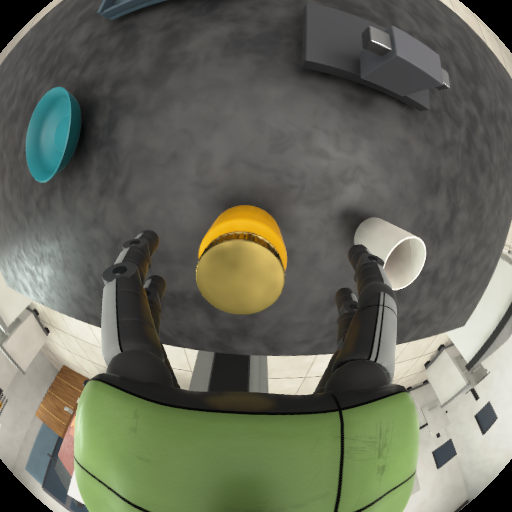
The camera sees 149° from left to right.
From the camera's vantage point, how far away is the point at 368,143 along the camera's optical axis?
19.4 centimetres

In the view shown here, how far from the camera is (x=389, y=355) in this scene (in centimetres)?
4.2

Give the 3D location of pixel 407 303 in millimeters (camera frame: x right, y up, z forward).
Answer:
(311, -98, 312)

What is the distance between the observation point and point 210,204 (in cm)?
23.5

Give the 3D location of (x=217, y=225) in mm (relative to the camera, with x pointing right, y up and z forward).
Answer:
(-35, 28, 178)

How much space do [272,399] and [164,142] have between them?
264mm

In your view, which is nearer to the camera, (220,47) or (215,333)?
(220,47)

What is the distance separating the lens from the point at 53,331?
1.741 meters

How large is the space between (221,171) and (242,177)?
1.03 inches

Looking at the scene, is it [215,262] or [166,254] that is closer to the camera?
[215,262]

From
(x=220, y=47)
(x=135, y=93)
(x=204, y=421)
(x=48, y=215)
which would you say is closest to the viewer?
(x=204, y=421)

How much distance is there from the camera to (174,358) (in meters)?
1.637

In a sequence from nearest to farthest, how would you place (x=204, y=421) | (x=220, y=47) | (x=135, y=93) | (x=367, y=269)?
(x=204, y=421) < (x=367, y=269) < (x=220, y=47) < (x=135, y=93)

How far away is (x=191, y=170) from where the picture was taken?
0.215m

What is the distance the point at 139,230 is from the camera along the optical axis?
0.249m

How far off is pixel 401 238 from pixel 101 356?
307.3cm

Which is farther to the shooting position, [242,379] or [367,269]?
[242,379]

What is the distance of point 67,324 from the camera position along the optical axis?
158.3cm

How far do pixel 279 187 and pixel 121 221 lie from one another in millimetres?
230

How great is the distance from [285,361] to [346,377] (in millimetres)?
1846

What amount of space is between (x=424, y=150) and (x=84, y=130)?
20.24 inches

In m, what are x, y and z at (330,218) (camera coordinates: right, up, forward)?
(0.097, 0.049, 0.241)

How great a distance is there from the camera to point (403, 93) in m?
0.120
